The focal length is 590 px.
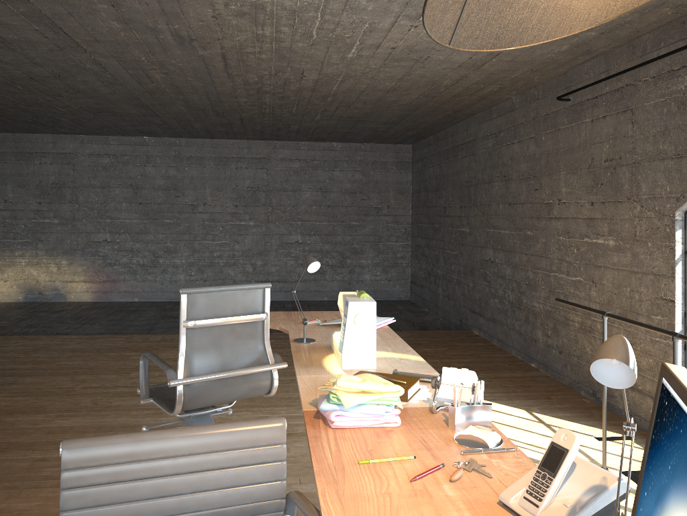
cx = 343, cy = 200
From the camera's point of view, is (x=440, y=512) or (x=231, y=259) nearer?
(x=440, y=512)

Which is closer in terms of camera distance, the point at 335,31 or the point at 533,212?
the point at 335,31

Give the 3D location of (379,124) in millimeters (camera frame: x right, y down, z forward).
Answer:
(470, -991, 7759)

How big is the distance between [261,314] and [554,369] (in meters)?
3.17

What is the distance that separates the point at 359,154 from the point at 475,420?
8.26m

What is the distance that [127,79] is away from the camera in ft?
17.4

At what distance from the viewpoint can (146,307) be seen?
8.76 metres

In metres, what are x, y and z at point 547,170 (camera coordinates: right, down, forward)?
(1.76, -0.25, 5.10)

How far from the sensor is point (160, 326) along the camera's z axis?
24.1 feet

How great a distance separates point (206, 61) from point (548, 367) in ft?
12.4

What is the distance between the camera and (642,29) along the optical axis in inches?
146

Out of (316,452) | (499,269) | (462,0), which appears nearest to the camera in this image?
(462,0)

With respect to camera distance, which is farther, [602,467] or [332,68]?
[332,68]

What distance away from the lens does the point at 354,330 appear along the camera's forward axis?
231 cm

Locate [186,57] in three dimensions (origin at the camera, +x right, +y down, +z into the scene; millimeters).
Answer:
(-1194, -1088, 4513)

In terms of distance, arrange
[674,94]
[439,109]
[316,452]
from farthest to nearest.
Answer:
[439,109]
[674,94]
[316,452]

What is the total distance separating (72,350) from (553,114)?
4.93 m

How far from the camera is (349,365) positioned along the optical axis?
230 centimetres

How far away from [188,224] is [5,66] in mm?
4834

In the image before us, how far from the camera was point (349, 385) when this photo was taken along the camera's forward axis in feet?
5.58

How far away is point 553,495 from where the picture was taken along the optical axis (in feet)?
3.84

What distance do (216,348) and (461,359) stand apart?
3419 millimetres

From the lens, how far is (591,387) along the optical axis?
4.36 meters
